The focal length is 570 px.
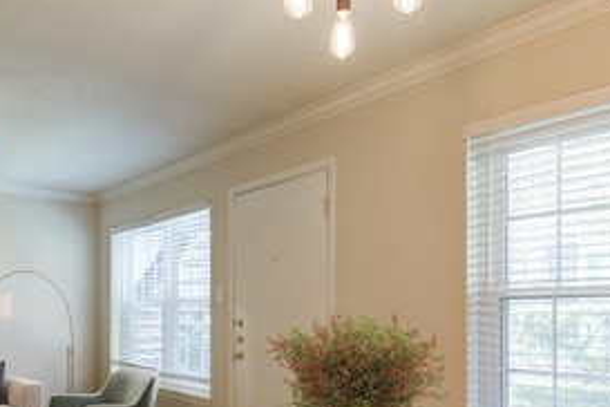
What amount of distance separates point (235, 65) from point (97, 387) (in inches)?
162

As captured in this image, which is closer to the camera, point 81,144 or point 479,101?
point 479,101

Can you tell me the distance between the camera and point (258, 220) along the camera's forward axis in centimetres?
391

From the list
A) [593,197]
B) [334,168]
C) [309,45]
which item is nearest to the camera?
[593,197]

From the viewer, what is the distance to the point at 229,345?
3.98 metres

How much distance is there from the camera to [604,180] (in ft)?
7.84

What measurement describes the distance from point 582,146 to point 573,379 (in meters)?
0.94

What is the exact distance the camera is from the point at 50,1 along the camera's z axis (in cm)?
244

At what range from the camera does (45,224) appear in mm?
5604

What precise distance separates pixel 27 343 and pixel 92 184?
168 cm

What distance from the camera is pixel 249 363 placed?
3784 millimetres

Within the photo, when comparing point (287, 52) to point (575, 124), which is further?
point (287, 52)

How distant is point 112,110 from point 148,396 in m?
2.00

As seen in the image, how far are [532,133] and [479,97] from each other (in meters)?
0.33

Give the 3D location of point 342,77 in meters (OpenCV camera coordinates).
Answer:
(0.19, -0.63, 3.26)

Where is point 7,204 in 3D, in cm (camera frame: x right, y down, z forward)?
(-287, 4, 542)

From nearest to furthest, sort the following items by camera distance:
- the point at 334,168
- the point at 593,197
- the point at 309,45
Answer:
the point at 593,197 < the point at 309,45 < the point at 334,168

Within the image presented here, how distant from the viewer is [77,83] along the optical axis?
3205 millimetres

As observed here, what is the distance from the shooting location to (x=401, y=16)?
8.77 feet

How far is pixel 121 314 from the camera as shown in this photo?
546 centimetres

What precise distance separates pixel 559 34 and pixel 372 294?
1434 millimetres

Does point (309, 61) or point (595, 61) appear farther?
point (309, 61)

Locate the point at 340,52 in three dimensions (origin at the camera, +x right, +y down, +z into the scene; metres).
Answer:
(0.09, -0.41, 1.75)
